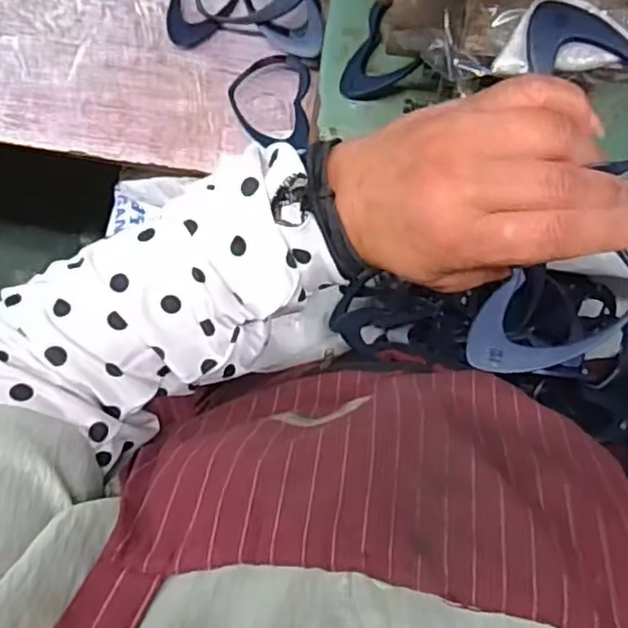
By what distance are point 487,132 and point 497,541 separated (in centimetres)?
16.7

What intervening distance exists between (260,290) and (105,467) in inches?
4.48

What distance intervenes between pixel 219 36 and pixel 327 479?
0.33 m

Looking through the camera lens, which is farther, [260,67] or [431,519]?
[260,67]

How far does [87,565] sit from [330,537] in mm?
90

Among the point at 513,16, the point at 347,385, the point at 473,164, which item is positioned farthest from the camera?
the point at 347,385

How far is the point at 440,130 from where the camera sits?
0.858ft

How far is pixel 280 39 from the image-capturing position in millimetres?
453

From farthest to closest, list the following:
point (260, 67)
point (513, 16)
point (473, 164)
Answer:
point (260, 67) → point (513, 16) → point (473, 164)

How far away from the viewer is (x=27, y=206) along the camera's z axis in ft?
4.51

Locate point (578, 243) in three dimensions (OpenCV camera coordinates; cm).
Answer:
(9.6, -2.6, 24.0)

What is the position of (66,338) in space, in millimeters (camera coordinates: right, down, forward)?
(-115, 11, 322)

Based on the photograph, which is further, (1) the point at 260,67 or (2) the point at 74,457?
(1) the point at 260,67

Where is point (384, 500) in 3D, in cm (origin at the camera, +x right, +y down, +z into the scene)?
(3.0, 7.9, 28.6)

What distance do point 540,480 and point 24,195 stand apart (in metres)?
1.29

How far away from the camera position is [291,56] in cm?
45.1

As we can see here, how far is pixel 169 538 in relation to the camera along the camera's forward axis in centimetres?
26.7

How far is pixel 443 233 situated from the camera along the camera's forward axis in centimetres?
25.7

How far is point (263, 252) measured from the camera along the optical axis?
0.30 metres

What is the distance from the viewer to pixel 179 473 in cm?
29.9

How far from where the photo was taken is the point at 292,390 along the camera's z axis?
0.41 metres

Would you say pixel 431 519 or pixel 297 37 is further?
pixel 297 37

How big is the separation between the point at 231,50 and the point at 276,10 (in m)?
0.05
